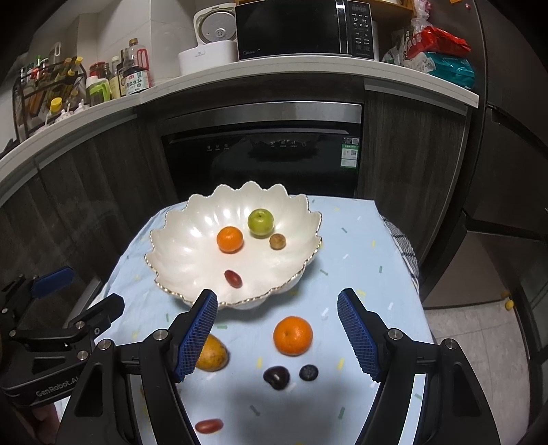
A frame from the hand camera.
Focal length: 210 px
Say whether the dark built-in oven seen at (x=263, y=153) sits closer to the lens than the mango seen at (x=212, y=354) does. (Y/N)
N
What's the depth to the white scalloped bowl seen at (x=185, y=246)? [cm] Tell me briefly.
The camera is separated from the white scalloped bowl seen at (x=185, y=246) by 36.5 cm.
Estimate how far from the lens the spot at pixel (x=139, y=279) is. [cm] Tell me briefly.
Along the camera's viewing axis, the spot at pixel (x=139, y=279) is 32.0 cm out.
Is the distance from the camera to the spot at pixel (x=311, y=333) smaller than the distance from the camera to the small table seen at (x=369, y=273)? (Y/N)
Y
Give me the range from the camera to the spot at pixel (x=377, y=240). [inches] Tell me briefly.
From the lens, the spot at pixel (x=377, y=240) is about 14.0 in away.
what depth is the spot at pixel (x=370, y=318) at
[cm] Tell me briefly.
The spot at pixel (x=370, y=318) sits 8.4 cm from the camera.
